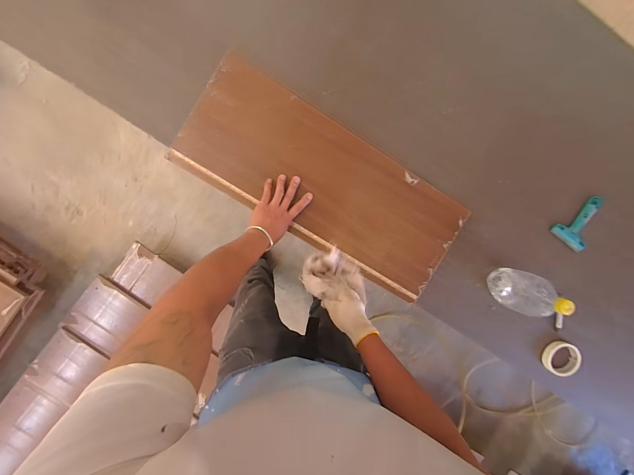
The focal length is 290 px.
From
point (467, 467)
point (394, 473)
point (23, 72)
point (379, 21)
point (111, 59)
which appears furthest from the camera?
point (23, 72)

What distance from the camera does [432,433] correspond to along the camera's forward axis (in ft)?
1.419

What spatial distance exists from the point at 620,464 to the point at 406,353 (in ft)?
4.457

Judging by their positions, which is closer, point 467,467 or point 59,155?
point 467,467

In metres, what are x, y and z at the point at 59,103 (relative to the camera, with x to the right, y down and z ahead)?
(-1.078, -0.562, 1.195)

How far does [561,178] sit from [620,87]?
246mm

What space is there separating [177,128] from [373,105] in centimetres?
47.3

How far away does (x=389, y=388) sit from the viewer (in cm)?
48.9

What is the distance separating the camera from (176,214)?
50.37 inches

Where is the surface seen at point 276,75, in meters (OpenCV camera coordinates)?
(-0.093, -0.371, 0.651)

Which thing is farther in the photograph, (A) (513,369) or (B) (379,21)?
(A) (513,369)

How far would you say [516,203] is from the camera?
101.8cm

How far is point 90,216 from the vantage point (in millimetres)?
1238

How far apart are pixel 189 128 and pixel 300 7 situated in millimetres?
348

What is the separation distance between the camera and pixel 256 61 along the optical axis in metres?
0.643

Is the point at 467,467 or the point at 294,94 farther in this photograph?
the point at 294,94

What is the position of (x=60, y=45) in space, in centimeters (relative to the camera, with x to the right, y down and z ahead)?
(-50.9, -38.1, 56.6)

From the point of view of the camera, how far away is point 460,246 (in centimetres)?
73.6

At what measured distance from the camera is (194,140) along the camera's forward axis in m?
0.649

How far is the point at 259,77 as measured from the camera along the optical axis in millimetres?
646

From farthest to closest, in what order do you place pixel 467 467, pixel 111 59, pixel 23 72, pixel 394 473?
1. pixel 23 72
2. pixel 111 59
3. pixel 467 467
4. pixel 394 473

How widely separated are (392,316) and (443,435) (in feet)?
3.221

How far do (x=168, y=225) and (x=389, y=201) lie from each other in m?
1.031
